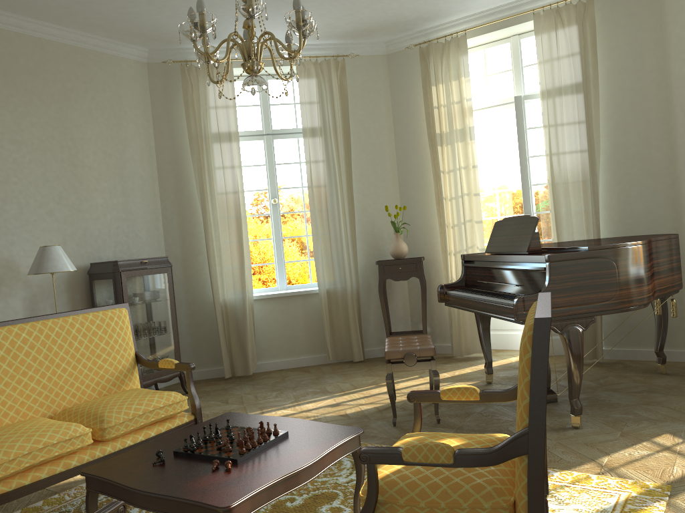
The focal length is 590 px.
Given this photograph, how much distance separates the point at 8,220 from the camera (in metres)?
5.12

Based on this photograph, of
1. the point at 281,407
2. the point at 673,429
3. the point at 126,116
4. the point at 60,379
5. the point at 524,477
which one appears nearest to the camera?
the point at 524,477

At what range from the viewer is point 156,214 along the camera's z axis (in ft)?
21.0

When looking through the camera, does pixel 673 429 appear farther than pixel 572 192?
No

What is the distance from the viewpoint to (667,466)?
3172 millimetres

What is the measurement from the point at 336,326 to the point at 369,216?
1.32m

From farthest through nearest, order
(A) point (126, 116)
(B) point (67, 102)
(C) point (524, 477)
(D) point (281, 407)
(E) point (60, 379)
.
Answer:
(A) point (126, 116) → (B) point (67, 102) → (D) point (281, 407) → (E) point (60, 379) → (C) point (524, 477)

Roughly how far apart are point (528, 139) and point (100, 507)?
5.01 meters

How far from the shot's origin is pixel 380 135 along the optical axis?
6879mm

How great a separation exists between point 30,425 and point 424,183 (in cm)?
481

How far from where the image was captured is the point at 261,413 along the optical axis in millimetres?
4949

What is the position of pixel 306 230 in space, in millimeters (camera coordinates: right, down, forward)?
(-433, -306, 7042)

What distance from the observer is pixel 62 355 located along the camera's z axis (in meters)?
3.45

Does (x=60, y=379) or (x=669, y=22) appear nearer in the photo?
(x=60, y=379)

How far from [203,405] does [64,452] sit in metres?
2.56

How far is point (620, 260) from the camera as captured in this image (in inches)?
153

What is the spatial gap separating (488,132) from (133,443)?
4.98 metres

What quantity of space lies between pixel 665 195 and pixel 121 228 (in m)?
5.22

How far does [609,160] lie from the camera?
221 inches

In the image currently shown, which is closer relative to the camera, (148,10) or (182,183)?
(148,10)

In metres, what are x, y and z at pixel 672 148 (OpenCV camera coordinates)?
(2.95, -0.97, 5.31)

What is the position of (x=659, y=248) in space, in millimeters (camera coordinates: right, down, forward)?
(2357, -62, 4405)

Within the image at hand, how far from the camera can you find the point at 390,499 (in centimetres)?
189
